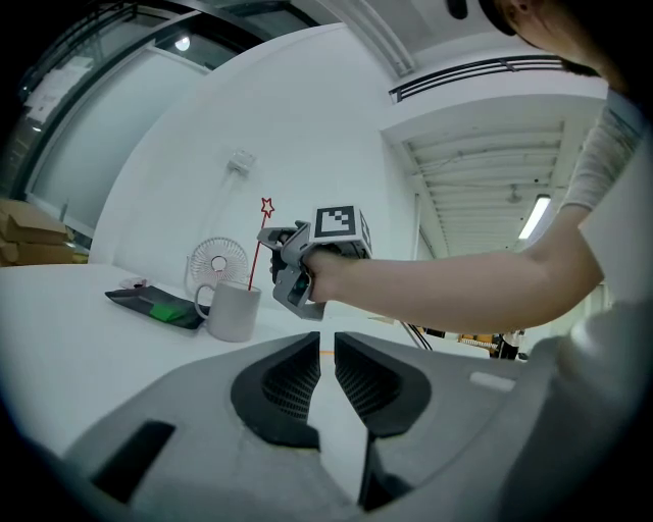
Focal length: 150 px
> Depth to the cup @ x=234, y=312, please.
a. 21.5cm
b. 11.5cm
a
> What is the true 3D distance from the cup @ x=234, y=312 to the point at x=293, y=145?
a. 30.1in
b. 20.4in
a
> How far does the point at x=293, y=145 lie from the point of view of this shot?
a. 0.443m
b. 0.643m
b
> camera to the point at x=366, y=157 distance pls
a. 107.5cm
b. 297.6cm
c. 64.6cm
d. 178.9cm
a
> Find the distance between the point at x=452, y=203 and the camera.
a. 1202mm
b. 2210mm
b
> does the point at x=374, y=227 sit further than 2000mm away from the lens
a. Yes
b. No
b
